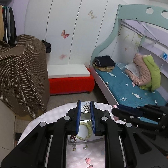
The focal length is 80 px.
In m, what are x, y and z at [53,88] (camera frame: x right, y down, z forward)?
(-0.419, 0.058, 1.042)

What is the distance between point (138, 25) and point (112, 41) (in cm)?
79.3

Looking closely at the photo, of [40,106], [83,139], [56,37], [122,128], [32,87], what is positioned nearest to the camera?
[122,128]

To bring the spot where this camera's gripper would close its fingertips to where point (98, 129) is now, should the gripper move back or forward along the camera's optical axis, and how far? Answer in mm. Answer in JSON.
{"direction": "back", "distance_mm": 65}

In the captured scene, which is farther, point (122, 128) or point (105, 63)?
point (105, 63)

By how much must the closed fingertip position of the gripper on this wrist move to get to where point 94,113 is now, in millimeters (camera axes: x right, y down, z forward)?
(10, 1, -43)

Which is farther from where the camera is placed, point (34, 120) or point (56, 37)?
point (56, 37)

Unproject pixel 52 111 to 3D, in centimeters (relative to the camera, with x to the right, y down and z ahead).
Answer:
(-12.4, 10.8, 28.6)

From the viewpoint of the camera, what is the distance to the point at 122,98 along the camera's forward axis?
0.802 metres

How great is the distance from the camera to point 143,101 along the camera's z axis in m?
0.818

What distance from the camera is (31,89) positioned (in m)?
0.471

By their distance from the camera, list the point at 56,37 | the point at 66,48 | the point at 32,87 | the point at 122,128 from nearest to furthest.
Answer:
the point at 122,128, the point at 32,87, the point at 56,37, the point at 66,48

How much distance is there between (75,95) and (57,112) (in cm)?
99.4

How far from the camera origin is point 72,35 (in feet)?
3.223

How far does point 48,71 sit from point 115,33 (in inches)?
49.16

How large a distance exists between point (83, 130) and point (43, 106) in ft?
1.557

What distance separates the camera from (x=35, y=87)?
485 millimetres

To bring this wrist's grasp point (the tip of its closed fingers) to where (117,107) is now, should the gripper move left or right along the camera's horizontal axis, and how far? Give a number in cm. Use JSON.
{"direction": "right", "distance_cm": 6.7}

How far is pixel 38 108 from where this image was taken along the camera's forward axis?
60.6 centimetres

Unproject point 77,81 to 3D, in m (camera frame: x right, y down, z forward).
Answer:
(-0.094, -0.039, 1.103)

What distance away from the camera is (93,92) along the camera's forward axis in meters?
1.406

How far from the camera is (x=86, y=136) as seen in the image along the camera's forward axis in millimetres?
231

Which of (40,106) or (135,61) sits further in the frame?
(135,61)

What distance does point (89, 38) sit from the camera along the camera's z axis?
108.0cm

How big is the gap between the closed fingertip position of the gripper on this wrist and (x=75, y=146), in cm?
18.4

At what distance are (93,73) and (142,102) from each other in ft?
2.855

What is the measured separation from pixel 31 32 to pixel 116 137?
125.8 cm
